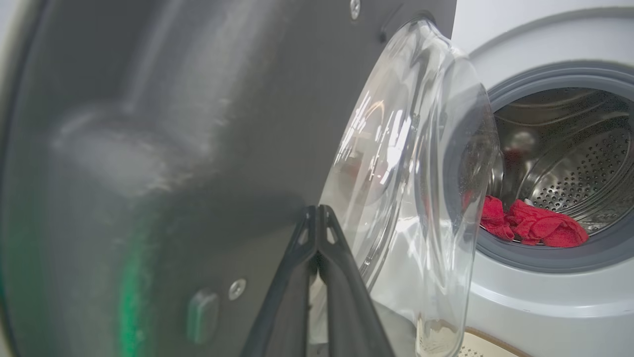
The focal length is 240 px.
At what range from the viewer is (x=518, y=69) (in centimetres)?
37.0

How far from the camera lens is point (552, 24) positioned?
12.75 inches

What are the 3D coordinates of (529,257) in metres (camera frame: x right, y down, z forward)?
(0.402, 0.130, 0.445)

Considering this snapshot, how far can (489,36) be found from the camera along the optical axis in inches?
13.79

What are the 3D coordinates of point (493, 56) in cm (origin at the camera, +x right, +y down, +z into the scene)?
(28.5, -21.8, 38.0)

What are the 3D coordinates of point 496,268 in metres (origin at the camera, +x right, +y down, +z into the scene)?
(0.360, 0.160, 0.479)

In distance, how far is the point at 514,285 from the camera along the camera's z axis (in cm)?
46.5

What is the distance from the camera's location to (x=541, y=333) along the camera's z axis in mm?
457

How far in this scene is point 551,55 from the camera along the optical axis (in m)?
0.346

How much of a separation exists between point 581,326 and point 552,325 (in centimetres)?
4.5

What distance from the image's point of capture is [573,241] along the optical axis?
17.05 inches

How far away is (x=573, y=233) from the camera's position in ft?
1.432

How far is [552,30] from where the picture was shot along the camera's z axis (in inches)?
13.10
